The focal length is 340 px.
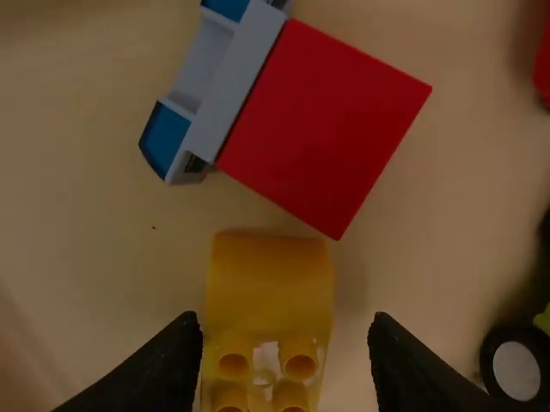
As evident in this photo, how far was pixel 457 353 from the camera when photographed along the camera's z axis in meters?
0.121

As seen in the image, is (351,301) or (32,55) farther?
(351,301)

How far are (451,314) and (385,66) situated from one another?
92 millimetres

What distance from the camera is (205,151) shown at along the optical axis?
71mm

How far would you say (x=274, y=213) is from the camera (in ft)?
0.322

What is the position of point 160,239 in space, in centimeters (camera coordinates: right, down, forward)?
(-3.5, 0.9, 9.7)

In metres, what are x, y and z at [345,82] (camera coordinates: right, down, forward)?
(0.012, -0.024, 0.062)

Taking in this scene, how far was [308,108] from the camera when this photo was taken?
65 mm

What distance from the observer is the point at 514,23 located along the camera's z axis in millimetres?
89

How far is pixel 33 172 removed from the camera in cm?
8.8

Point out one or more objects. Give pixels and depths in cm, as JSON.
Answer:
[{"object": "red block", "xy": [326, 120], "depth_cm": 6.4}, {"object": "yellow block", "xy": [271, 284], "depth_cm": 8.4}]

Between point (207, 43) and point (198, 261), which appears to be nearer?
point (207, 43)

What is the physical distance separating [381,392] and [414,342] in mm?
21

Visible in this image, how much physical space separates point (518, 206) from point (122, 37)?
4.87 inches

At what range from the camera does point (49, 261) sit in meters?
0.095

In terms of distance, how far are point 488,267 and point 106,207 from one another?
12.1 cm

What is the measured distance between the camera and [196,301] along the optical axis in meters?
0.104
